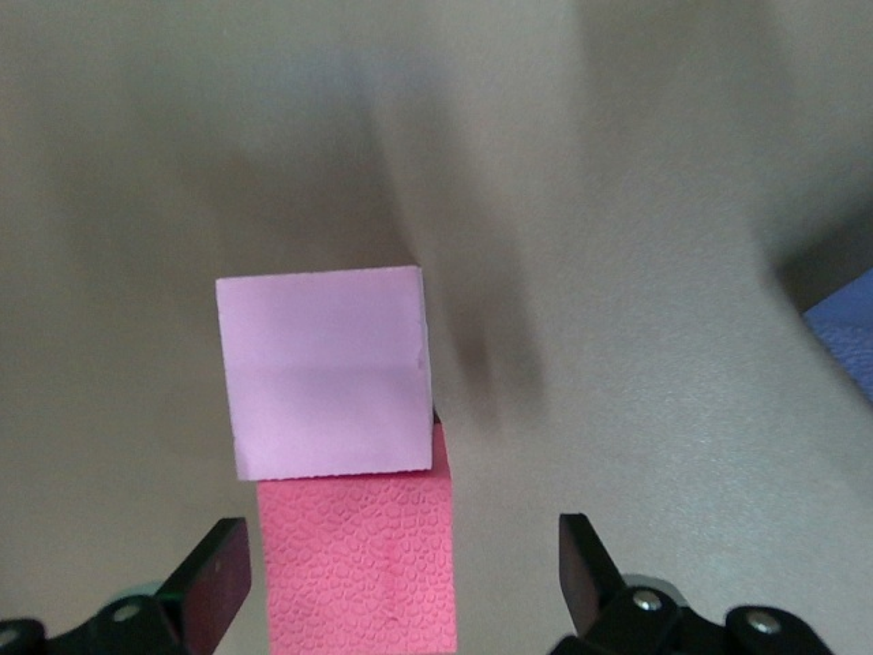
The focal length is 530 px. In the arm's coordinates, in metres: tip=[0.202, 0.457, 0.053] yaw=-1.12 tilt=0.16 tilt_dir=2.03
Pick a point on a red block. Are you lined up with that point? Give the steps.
Red block: pixel (359, 560)
Where the gripper would land: (405, 522)
Error right in the image: about -0.014 m
Error up in the image: about -0.011 m
Image right, in the arm's axes = (cos(yaw), sin(yaw)) = (cos(-1.12), sin(-1.12)) = (0.436, -0.900)
Image up, in the arm's axes = (-sin(yaw), cos(yaw)) = (0.900, 0.436)
Move = error right * image right + error up * image up = -0.014 * (0.436, -0.900) + (-0.011) * (0.900, 0.436) = (-0.016, 0.008) m
Goal = tip + move = (0.202, 0.457) + (-0.016, 0.008) = (0.186, 0.465) m
Distance to move = sqrt((-0.016)^2 + 0.008^2) = 0.018 m
Lined up (within 0.02 m)? 0.018 < 0.02, so yes
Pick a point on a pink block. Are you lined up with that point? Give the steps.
Pink block: pixel (328, 370)
Where the gripper would land: (405, 522)
Error right in the image: about -0.022 m
Error up in the image: about 0.048 m
Image right, in the arm's axes = (cos(yaw), sin(yaw)) = (cos(-1.12), sin(-1.12)) = (0.436, -0.900)
Image up, in the arm's axes = (-sin(yaw), cos(yaw)) = (0.900, 0.436)
Move = error right * image right + error up * image up = -0.022 * (0.436, -0.900) + 0.048 * (0.900, 0.436) = (0.034, 0.041) m
Goal = tip + move = (0.202, 0.457) + (0.034, 0.041) = (0.236, 0.498) m
Distance to move = sqrt(0.034^2 + 0.041^2) = 0.053 m
Lined up (within 0.02 m)? 0.053 >= 0.02, so no
